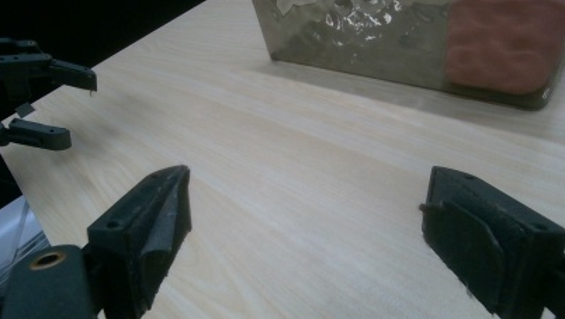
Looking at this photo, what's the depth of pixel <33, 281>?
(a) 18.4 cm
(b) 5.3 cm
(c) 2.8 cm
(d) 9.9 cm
(b) 5.3 cm
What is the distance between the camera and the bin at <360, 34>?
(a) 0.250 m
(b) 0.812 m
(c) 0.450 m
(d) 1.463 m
(a) 0.250 m
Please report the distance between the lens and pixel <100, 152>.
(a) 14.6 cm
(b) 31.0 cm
(b) 31.0 cm
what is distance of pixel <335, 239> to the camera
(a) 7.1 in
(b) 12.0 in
(a) 7.1 in
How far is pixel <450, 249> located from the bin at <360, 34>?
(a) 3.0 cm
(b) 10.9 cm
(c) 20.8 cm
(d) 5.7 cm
(c) 20.8 cm
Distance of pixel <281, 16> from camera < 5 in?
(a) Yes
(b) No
(b) No
